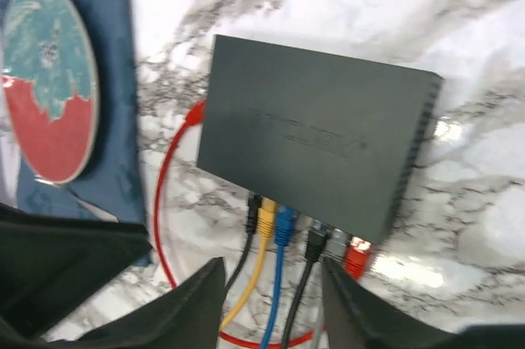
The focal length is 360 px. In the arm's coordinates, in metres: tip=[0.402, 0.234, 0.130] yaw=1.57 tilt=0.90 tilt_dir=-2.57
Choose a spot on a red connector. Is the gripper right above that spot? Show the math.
Red connector: pixel (360, 248)
Where the gripper would land: (356, 231)
Gap right in the image: about -0.001 m
Gap up in the image: about -0.013 m
Image right, in the arm's axes = (cos(yaw), sin(yaw)) = (cos(1.57), sin(1.57)) = (0.001, 1.000)
Image up, in the arm's axes = (-sin(yaw), cos(yaw)) = (-1.000, 0.001)
Move = gap right * image right + gap up * image up = -0.001 * (0.001, 1.000) + (-0.013) * (-1.000, 0.001) = (0.013, -0.001) m
Target = tip + move = (0.402, 0.234) + (0.013, -0.001) = (0.415, 0.233) m
Distance to move = sqrt(0.013^2 + (-0.001)^2) = 0.013 m
Lined up (within 0.02 m)? 0.013 < 0.02, so yes
